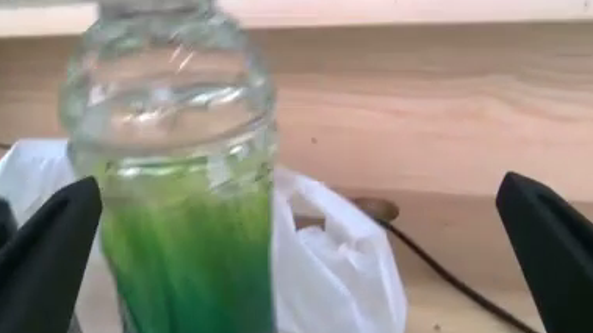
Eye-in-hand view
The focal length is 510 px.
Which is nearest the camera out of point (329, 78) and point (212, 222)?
point (212, 222)
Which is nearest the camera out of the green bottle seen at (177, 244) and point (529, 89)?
green bottle seen at (177, 244)
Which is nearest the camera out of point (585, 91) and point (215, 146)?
point (215, 146)
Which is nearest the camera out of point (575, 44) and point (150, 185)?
point (150, 185)
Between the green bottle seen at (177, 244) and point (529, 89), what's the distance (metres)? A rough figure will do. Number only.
0.36
